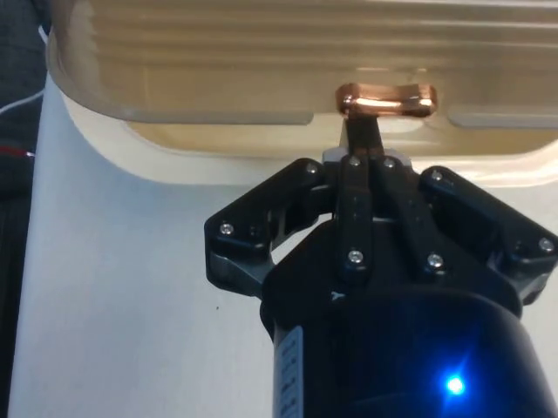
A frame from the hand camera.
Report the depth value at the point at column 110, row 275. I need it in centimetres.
~49.1 centimetres
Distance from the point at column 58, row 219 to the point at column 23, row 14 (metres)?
~0.963 metres
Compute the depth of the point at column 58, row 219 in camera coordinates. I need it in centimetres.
~48.2 centimetres
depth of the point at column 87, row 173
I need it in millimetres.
~477 millimetres
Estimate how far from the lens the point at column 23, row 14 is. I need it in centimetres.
~122.6 centimetres
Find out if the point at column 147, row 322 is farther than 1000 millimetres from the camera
no
